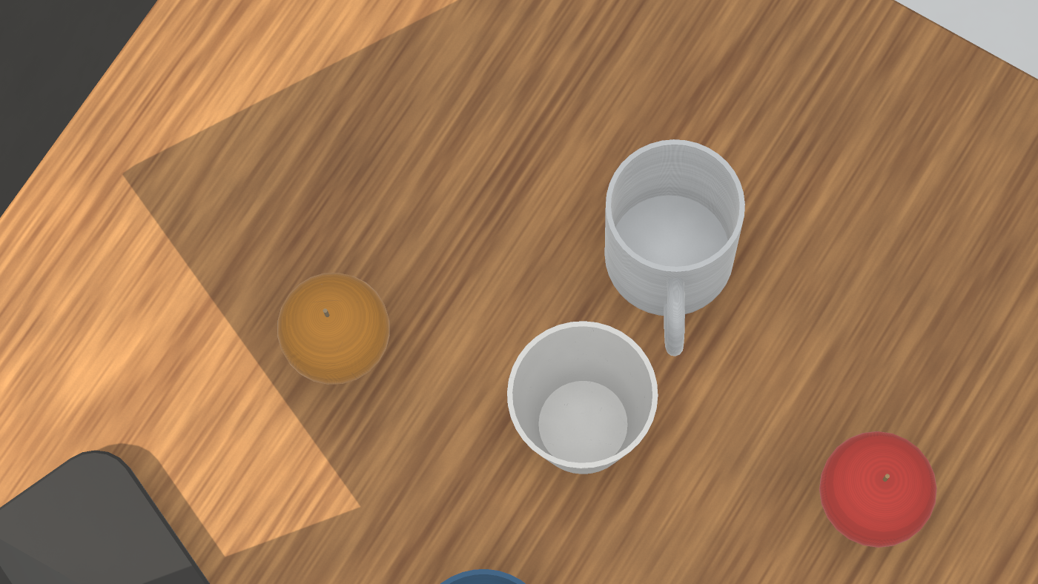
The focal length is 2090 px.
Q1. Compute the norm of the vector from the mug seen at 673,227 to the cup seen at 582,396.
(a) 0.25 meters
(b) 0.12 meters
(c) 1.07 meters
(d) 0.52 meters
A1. b

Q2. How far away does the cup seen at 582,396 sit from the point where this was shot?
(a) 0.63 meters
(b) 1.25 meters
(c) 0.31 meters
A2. b

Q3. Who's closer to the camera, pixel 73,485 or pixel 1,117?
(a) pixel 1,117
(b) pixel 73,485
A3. b

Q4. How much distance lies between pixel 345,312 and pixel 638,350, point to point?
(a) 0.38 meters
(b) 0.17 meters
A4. b

